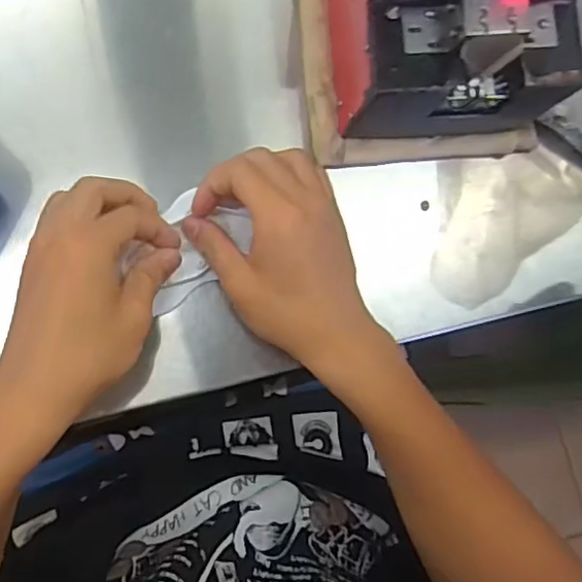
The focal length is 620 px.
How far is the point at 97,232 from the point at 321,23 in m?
0.218

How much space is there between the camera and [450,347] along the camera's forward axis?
1.033 metres

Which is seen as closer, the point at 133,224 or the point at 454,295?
the point at 133,224

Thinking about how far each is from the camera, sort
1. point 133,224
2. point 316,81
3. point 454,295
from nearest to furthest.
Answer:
point 133,224 → point 316,81 → point 454,295

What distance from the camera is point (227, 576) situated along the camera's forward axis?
0.366 metres

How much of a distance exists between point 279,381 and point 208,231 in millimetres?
212

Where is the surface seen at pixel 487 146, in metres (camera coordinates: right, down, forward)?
(0.132, -0.101, 0.453)

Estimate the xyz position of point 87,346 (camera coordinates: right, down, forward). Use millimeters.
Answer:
(-105, 28, 308)

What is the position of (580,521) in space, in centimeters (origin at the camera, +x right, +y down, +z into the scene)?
(52.3, 42.4, 126.5)

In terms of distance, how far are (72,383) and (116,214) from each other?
0.096 m

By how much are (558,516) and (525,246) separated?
2.907 ft

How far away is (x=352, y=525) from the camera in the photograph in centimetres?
45.9

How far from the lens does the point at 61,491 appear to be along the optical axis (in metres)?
0.501

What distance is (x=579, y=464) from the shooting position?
47.41 inches

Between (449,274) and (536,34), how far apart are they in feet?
0.872

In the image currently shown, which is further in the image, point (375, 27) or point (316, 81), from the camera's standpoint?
point (316, 81)

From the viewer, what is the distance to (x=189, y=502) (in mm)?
456

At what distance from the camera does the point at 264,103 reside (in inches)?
27.35

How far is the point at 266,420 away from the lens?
55.3 cm

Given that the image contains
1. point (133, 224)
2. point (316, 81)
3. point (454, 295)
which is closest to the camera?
point (133, 224)

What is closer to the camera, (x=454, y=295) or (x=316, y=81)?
(x=316, y=81)

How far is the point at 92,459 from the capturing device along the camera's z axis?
0.510m

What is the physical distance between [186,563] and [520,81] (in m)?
0.332
